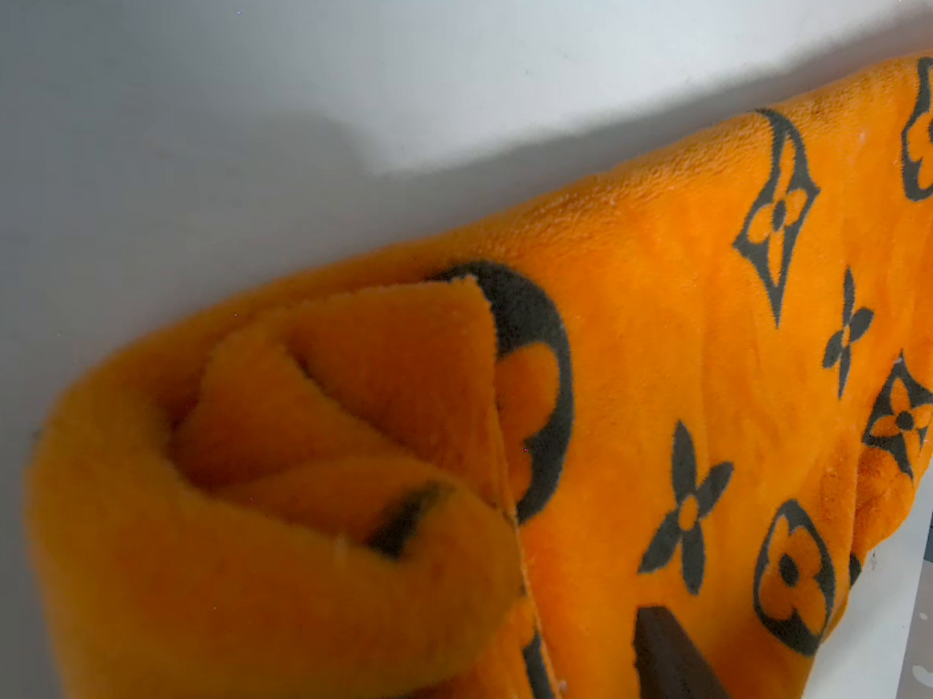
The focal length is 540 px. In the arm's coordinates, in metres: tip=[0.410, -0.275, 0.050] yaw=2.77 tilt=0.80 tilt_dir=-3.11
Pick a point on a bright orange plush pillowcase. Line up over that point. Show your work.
Bright orange plush pillowcase: pixel (723, 352)
Going straight down, the gripper lands at: (423, 548)
Offset right in the picture ≈ 0.095 m
Offset up in the picture ≈ 0.029 m
Picture right, in the arm's axes = (cos(yaw), sin(yaw)) = (cos(2.77), sin(2.77)) = (-0.932, 0.363)
Picture up, in the arm's axes = (-sin(yaw), cos(yaw)) = (-0.363, -0.932)
Move = offset right × picture right + offset up × picture up = 0.095 × (-0.932, 0.363) + 0.029 × (-0.363, -0.932) = (-0.099, 0.007) m
New position = tip + move = (0.410, -0.275) + (-0.099, 0.007) = (0.311, -0.268) m
Length of the move = √((-0.099)² + 0.007²) = 0.099 m
Lined up to begin with (within 0.02 m)? 0.099 ≥ 0.02, so no
